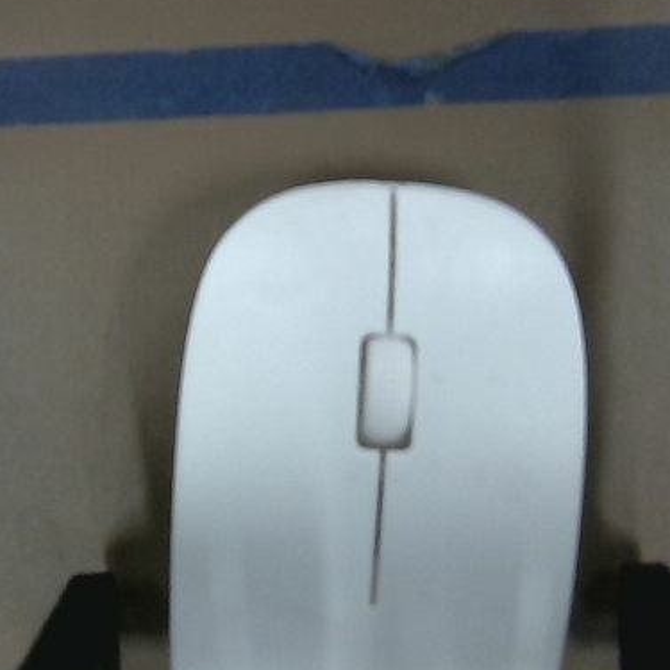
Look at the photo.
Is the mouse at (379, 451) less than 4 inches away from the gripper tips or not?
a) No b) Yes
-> b)
